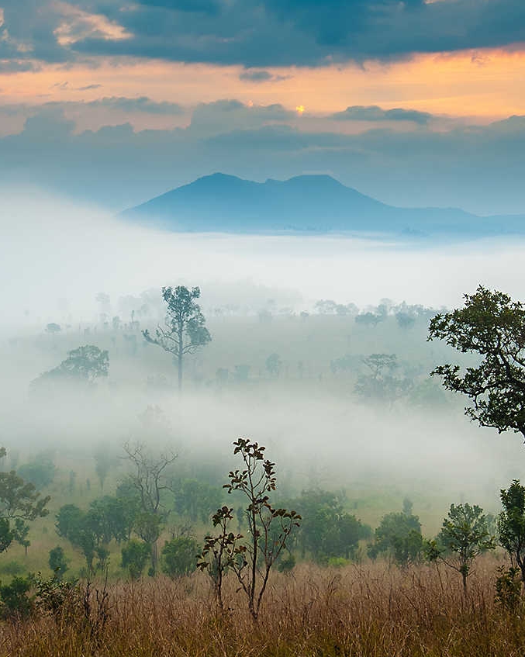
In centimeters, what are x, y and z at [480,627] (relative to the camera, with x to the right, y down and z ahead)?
(283, 385, 915)

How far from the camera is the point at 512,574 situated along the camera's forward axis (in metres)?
13.3

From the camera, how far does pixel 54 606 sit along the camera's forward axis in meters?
11.6

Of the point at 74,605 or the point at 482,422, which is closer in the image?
the point at 74,605

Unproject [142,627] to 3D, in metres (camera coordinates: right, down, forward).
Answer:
(-1.58, 3.89, 9.21)

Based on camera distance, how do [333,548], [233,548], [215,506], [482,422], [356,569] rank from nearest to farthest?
[233,548], [482,422], [356,569], [333,548], [215,506]

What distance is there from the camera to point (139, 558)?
5223cm

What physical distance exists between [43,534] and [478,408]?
5771 cm

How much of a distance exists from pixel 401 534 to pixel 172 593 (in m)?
52.8

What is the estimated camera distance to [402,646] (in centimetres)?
778

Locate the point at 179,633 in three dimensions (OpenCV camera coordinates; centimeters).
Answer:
(-103, 377, 877)

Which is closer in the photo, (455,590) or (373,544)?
(455,590)

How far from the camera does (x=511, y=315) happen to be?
1845 cm

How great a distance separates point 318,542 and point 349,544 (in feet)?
9.29

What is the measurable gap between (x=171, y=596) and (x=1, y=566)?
48.7 meters

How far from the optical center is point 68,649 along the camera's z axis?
817 centimetres

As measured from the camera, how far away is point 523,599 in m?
11.4

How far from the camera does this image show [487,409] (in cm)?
1932

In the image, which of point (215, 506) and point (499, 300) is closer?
point (499, 300)

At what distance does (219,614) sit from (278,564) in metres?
44.1

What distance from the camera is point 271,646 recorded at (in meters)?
8.43

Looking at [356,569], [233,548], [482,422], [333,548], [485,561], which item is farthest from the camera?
[333,548]

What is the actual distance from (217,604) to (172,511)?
67630 millimetres
